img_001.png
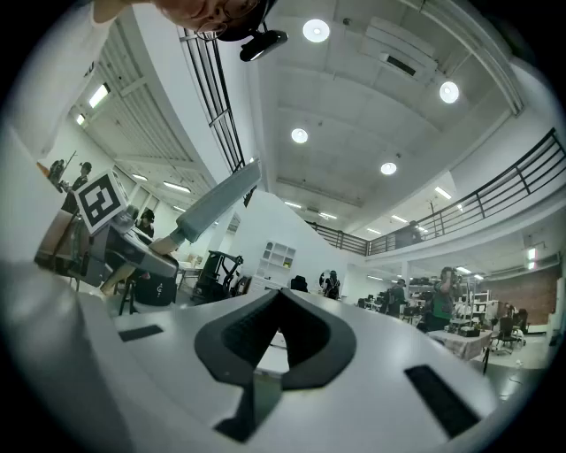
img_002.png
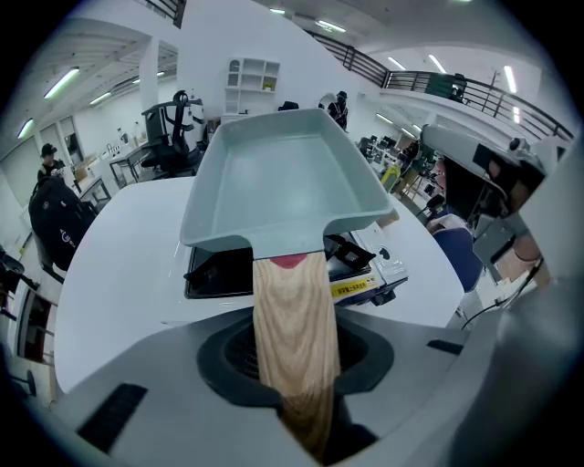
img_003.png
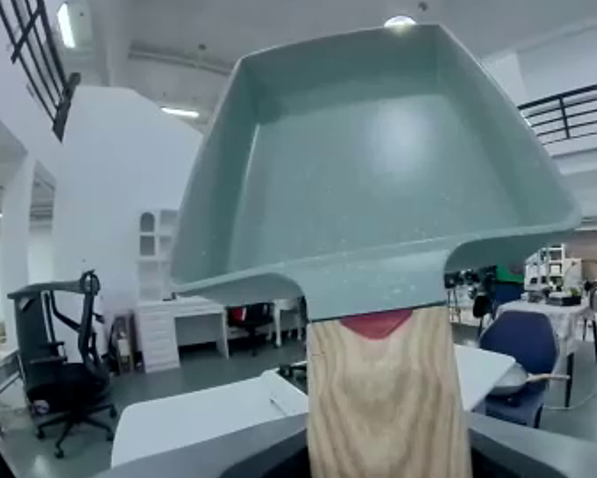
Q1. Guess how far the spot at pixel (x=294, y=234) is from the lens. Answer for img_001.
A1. 4.32 m.

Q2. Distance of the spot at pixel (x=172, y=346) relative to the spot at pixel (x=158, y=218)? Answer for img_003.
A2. 1.52 m.

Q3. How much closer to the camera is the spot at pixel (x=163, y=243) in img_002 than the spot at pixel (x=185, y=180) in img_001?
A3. 3.14 m.

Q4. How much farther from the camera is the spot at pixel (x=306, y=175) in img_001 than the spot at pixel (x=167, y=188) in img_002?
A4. 6.22 m.

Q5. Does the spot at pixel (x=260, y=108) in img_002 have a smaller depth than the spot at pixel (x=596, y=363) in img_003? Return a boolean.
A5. False

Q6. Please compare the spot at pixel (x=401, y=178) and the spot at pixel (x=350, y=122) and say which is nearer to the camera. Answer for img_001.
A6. The spot at pixel (x=350, y=122).

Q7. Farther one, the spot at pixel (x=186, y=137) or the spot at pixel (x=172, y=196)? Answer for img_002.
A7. The spot at pixel (x=186, y=137).

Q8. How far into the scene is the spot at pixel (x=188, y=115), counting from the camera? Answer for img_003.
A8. 7.58 m.

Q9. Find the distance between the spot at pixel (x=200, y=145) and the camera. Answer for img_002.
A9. 2.05 m.

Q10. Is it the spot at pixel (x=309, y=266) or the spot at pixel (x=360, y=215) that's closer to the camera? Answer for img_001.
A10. The spot at pixel (x=309, y=266).

